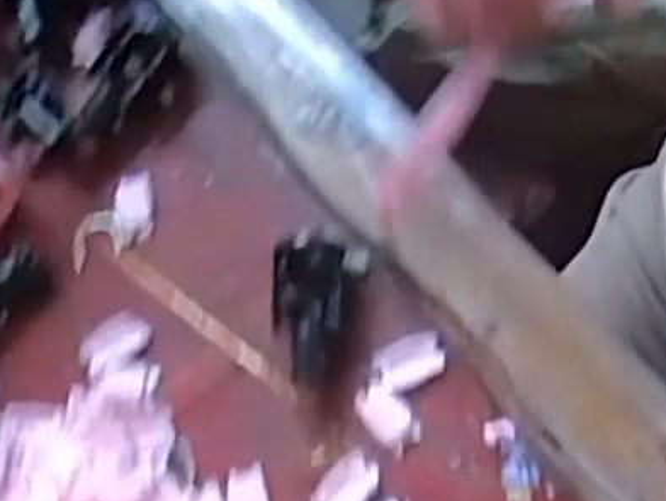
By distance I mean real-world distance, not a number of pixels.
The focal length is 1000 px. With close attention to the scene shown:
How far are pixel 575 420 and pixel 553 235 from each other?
54.5 cm

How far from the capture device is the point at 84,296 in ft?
1.332

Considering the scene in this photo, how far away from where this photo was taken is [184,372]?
393 mm

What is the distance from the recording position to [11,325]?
0.410 metres

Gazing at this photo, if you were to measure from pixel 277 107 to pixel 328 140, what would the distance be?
0.028 m

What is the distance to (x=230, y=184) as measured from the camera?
16.11 inches

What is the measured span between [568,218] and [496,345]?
0.536 metres

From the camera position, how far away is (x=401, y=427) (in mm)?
364

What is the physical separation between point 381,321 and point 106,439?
0.351ft

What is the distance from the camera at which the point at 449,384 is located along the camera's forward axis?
1.193 feet

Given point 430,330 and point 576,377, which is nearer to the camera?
point 576,377

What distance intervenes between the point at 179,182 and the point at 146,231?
0.023m

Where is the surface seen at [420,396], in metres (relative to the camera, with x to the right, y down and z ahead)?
(0.032, 0.052, 0.365)

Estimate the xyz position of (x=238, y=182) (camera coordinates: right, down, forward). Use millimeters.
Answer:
(-37, -28, 409)

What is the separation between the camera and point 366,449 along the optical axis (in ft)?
1.197

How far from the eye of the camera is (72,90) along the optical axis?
432mm

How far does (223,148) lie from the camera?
1.353ft

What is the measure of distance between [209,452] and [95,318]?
0.068 metres

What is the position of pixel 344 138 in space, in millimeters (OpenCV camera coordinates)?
(4, -43, 383)
